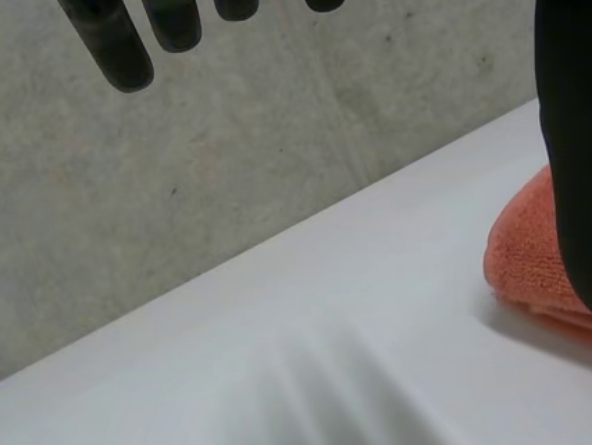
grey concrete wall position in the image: column 106, row 219
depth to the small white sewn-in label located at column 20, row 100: not in view
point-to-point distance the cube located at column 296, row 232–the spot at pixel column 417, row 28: no cube visible
